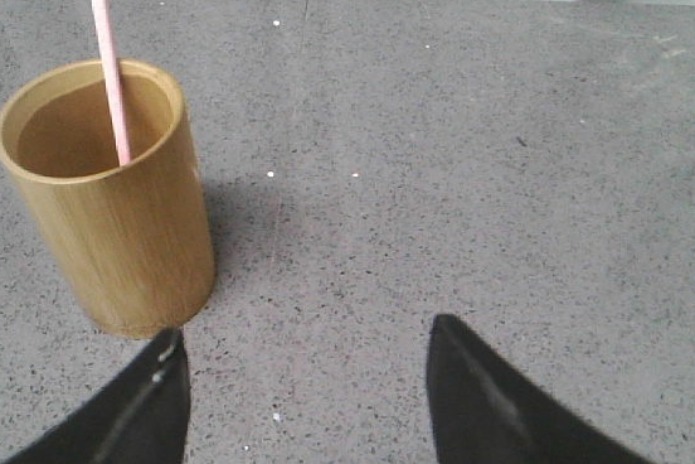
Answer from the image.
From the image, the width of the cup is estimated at 2.9 in.
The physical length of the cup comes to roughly 5.7 in.
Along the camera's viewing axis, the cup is 10.5 in out.
